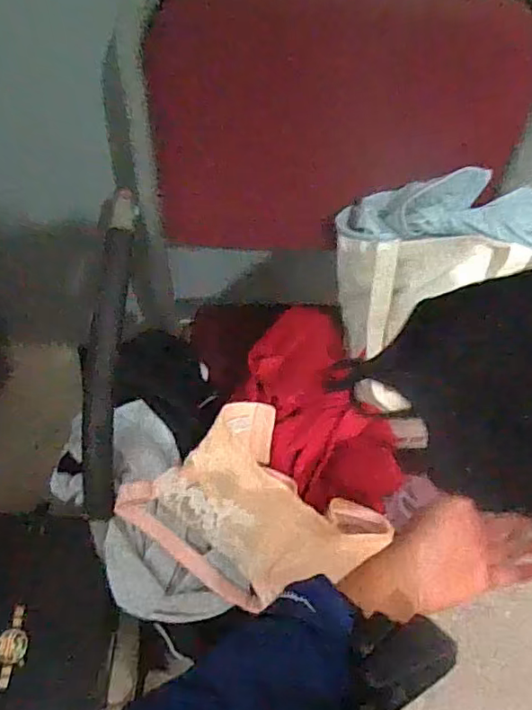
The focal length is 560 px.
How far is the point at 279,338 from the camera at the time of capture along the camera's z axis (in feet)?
2.25

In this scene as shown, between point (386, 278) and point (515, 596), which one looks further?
point (515, 596)

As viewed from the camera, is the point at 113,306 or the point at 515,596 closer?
the point at 113,306

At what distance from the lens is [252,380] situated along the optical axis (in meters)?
0.68

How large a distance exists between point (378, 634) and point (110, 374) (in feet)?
1.30

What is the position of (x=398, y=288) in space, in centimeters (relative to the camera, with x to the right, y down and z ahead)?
(15.2, -7.6, 64.7)

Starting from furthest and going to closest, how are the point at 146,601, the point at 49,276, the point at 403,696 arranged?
1. the point at 49,276
2. the point at 146,601
3. the point at 403,696

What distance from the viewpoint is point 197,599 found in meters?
0.64

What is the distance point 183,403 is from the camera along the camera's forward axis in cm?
73.2

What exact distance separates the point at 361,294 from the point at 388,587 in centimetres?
36.5

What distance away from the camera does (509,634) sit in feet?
3.62

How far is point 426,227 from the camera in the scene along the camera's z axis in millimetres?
642

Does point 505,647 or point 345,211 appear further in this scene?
point 505,647

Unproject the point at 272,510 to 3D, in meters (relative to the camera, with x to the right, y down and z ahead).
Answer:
(0.007, 0.166, 0.603)

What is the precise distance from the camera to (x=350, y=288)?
70.5cm

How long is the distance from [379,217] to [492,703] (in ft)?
3.13

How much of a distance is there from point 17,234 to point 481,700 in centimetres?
122.3

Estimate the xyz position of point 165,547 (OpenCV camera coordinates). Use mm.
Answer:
(-113, 217, 637)

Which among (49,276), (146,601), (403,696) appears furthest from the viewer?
(49,276)

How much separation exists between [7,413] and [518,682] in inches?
42.65

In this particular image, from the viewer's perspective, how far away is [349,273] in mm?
695

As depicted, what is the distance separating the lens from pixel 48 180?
105.1cm

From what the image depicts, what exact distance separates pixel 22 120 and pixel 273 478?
31.92 inches
